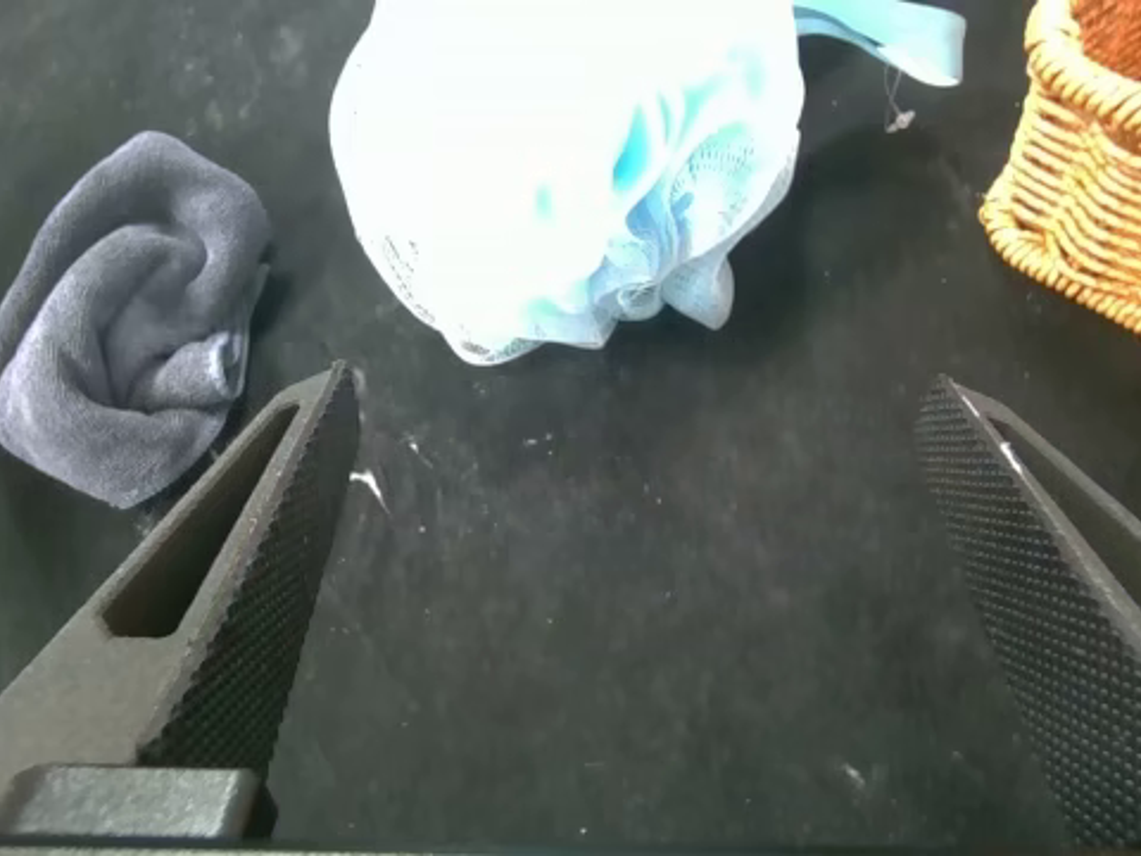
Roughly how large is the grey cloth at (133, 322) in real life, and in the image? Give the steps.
Actual size: about 12.7 cm
Edges: (53, 477), (215, 164)
Size in the image = sqrt((215 - 53)^2 + (477 - 164)^2) = 352 px
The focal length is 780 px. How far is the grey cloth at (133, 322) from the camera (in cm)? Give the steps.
Depth = focal length * actual size / size in the image = 780 * 12.7 / 352 = 28.1 cm
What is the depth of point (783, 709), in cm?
19.2
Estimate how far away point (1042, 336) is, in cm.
21.6
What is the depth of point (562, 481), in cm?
23.8
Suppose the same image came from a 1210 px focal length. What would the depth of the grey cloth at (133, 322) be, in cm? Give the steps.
Depth = focal length * actual size / size in the image = 1210 * 12.7 / 352 = 43.7 cm
